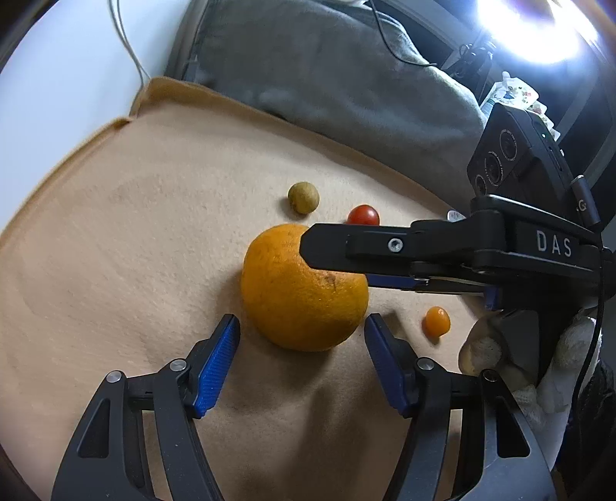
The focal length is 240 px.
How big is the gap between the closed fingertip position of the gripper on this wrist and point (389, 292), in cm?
9.7

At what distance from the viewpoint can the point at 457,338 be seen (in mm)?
196

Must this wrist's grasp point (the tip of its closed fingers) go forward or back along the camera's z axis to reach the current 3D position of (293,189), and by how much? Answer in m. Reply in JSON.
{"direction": "forward", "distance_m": 0.063}

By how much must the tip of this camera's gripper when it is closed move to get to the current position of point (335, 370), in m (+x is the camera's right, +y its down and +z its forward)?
(0.019, 0.035, 0.001)

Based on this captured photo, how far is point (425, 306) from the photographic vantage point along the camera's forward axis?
0.204 meters

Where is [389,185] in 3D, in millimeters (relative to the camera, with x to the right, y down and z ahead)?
(123, -100, 312)

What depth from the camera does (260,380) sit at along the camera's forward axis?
110 millimetres

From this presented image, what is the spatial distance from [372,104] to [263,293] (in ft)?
0.875

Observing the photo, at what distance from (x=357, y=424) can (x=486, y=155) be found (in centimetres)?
19.2

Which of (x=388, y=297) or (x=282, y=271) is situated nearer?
(x=282, y=271)

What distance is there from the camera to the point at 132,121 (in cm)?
17.9

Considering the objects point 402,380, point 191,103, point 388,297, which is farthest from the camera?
point 191,103

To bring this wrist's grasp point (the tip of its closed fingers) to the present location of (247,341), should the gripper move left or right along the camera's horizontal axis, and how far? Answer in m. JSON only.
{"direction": "left", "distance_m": 0.030}

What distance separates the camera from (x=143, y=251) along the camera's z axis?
12.1 cm

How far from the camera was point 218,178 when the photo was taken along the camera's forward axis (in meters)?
0.185

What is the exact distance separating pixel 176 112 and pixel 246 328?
25.6 centimetres

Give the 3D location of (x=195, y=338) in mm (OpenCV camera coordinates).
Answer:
(-56, 43, 109)

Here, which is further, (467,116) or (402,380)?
(467,116)

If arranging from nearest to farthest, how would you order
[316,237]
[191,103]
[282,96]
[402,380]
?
[402,380] → [316,237] → [191,103] → [282,96]

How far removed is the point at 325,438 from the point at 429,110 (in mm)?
362

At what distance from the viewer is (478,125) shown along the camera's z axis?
23.7 centimetres

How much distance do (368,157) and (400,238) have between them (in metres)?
0.271

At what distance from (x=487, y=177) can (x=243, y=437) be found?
8.45 inches

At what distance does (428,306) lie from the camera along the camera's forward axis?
205 millimetres

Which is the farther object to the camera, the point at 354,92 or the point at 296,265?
the point at 354,92

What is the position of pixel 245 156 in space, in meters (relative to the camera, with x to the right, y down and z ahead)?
(-0.058, -0.100, 0.218)

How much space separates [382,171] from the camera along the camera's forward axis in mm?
312
